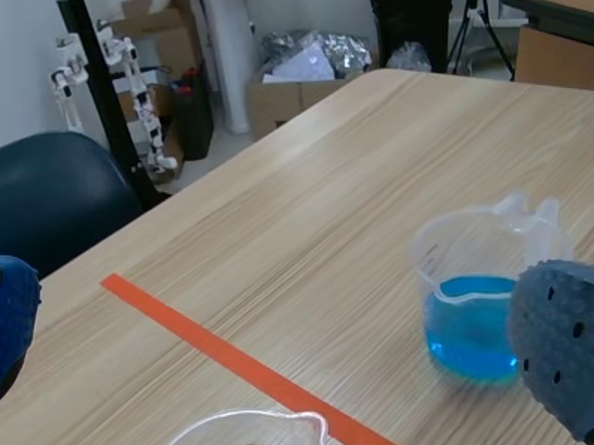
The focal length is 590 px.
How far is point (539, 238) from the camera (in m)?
0.377
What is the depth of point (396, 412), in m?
0.387
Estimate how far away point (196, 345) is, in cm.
47.9
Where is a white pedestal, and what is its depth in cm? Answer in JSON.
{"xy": [235, 47], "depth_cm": 240.4}
